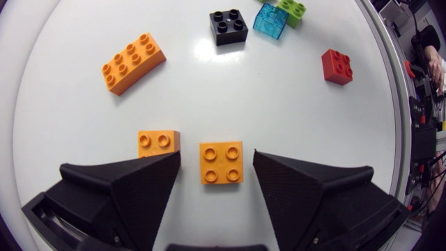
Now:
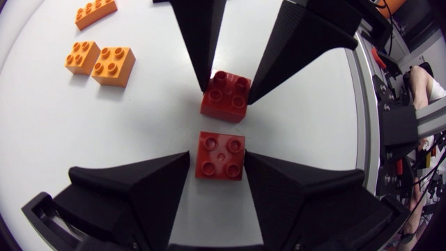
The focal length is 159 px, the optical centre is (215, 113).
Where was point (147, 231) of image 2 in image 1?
on the gripper
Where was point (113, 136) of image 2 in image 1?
[240, 221]
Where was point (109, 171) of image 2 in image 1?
on the gripper
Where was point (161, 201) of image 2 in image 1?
on the gripper
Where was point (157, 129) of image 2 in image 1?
hidden
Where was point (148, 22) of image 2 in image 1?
[229, 83]
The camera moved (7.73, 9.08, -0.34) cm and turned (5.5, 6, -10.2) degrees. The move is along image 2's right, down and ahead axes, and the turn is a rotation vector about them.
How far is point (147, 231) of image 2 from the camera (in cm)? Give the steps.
Same point in image 1: it moves with the camera, so can't triangulate
Depth by eye ≈ 5.7 cm
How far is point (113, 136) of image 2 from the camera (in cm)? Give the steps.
Same point in image 1: (240, 221)
Lens distortion: too large to triangulate
Depth by eye ≈ 11.2 cm
